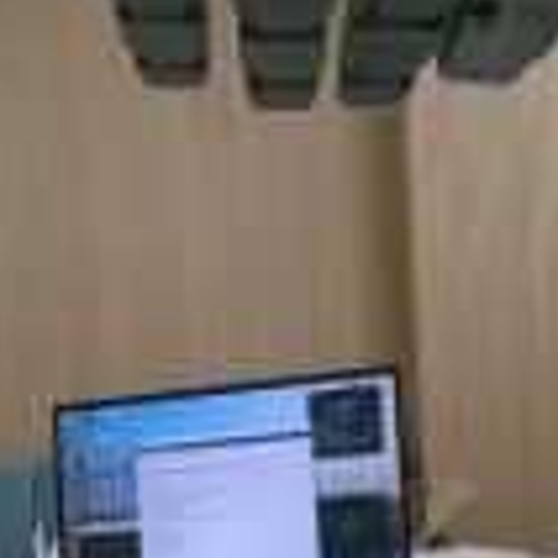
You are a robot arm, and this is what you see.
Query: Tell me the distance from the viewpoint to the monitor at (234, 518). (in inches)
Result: 42.3 inches, roughly.
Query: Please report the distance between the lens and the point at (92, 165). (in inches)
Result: Somewhere near 111.9 inches.
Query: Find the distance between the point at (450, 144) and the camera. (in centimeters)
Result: Approximately 266.3 centimeters.
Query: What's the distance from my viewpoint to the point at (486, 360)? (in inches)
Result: Roughly 103.3 inches.
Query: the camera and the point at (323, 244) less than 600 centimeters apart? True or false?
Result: True
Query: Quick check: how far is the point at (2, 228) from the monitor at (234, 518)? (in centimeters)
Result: approx 206.8 centimeters
